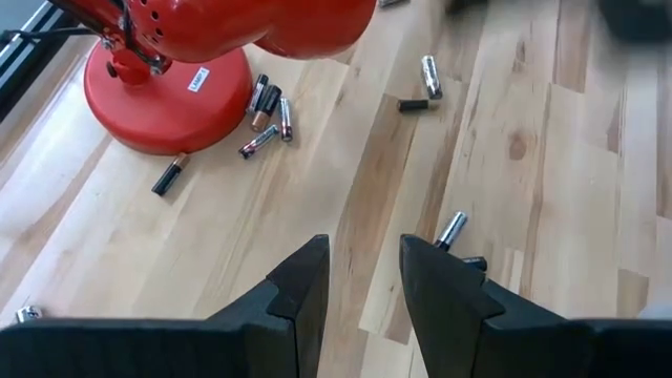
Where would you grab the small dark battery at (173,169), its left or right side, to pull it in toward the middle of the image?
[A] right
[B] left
A

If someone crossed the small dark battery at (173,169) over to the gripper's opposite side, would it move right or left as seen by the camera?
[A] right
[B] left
A

